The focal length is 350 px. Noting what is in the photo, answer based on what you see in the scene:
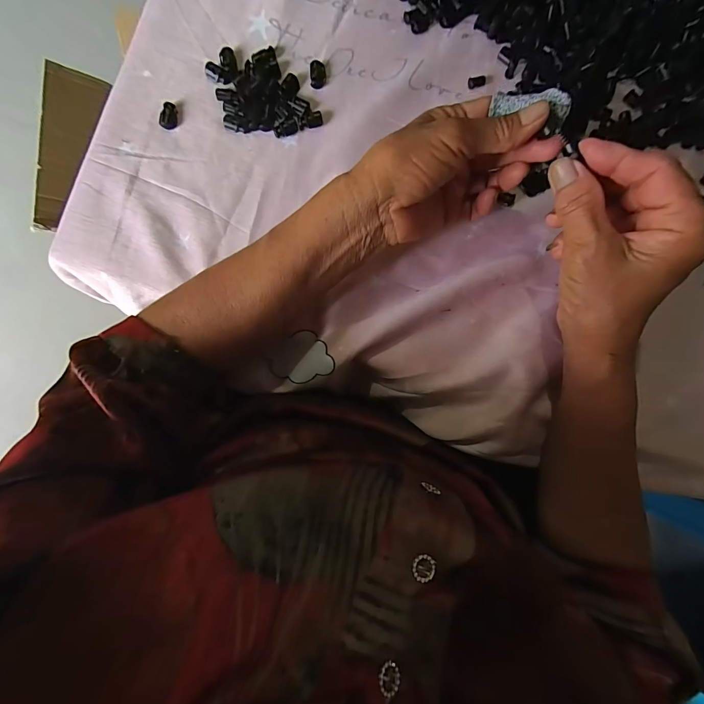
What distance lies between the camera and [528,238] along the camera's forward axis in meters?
0.30

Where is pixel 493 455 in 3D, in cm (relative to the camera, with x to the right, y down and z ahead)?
(12.0, 8.7, 29.9)

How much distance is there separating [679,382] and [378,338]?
24.6 centimetres

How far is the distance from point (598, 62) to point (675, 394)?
28.8cm

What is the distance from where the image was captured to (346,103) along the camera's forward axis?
31.1cm

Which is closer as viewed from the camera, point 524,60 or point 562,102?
point 562,102

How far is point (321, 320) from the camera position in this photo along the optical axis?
291mm

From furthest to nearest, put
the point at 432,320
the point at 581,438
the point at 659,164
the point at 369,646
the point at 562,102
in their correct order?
the point at 432,320 → the point at 581,438 → the point at 562,102 → the point at 659,164 → the point at 369,646

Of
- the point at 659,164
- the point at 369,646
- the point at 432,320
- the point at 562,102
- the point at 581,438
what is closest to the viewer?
the point at 369,646

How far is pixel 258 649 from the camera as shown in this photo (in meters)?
0.14

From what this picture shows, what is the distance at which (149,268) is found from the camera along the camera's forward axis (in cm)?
29.8

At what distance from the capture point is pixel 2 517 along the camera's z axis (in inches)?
5.97

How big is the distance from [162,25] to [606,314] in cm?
43.5

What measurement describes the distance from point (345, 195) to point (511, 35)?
0.809 ft

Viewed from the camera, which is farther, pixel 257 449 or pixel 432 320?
pixel 432 320

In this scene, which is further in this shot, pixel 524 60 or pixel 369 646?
pixel 524 60

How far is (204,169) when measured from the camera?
11.99 inches

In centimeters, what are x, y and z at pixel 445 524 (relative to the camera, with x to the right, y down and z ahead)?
(4.5, 8.3, 17.0)

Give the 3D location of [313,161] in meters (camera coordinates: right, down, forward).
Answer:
(-0.033, -0.166, 0.308)

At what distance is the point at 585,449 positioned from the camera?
9.65 inches

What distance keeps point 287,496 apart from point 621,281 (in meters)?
0.21

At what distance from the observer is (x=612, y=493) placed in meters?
0.24

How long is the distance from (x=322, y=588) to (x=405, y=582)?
0.04 meters
